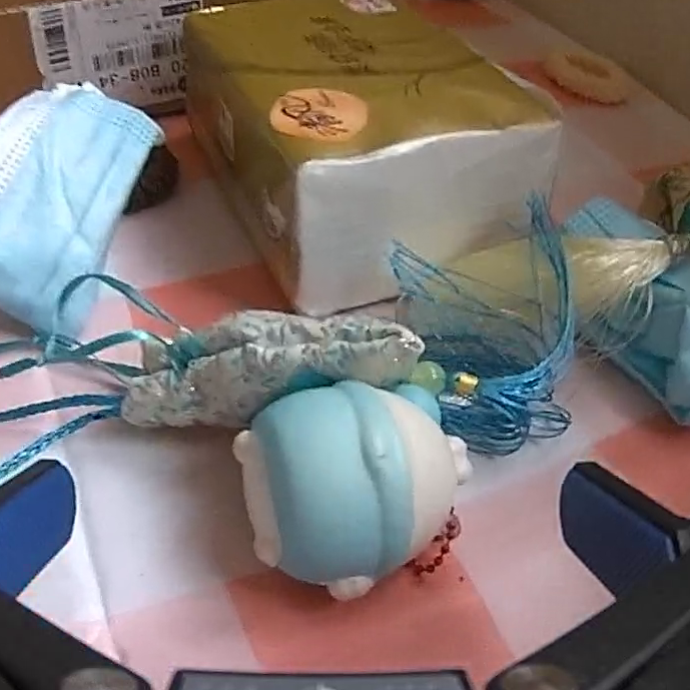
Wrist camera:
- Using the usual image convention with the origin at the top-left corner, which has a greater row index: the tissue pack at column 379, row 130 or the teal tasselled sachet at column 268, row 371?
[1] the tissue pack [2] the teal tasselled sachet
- 2
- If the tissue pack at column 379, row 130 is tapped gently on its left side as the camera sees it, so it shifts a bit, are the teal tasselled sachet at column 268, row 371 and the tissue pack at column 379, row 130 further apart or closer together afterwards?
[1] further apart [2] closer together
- 1
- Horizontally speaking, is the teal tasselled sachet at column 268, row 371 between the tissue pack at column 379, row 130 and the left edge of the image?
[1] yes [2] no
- 1
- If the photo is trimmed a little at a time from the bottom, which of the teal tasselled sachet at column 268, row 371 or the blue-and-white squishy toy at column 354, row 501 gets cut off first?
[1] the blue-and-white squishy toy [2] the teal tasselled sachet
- 1
